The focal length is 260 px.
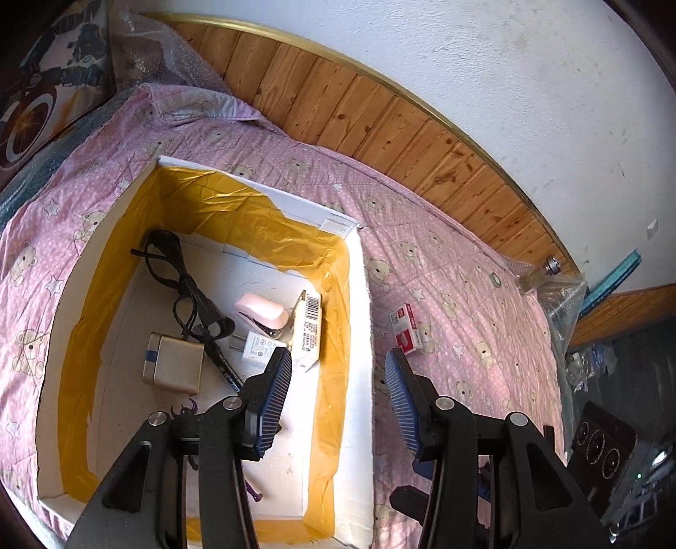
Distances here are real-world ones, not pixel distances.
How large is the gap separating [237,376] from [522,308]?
0.855 metres

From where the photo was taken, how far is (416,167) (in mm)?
570

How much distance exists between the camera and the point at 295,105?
47.2cm

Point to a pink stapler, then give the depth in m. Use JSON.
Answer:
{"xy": [262, 315], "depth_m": 0.257}

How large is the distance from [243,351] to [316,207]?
0.553 ft

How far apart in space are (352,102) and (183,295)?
501 millimetres

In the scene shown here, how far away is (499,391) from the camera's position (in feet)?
1.408

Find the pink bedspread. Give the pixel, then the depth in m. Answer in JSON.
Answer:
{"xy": [464, 304], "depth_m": 0.510}

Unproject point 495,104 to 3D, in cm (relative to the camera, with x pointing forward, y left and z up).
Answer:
(39.7, -35.6, 41.1)

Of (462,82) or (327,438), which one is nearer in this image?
(327,438)

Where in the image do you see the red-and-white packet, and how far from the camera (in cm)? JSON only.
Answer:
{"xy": [406, 327], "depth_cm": 35.4}

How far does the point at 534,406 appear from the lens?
0.482 metres

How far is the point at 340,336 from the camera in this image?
0.238m

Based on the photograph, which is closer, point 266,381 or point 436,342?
point 266,381

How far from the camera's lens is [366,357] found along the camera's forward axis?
18.9cm

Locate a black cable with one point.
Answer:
(185, 278)

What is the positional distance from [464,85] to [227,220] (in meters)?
0.547

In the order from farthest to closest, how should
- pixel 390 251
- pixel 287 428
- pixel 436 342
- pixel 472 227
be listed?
pixel 472 227, pixel 390 251, pixel 436 342, pixel 287 428

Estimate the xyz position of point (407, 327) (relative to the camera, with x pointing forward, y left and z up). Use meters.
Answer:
(0.352, -0.097, -0.058)

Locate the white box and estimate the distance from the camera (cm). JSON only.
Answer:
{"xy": [359, 320], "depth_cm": 21.5}

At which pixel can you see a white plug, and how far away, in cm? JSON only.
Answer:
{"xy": [257, 346], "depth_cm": 25.2}

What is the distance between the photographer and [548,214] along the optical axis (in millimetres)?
595

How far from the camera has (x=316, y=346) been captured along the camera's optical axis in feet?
0.809
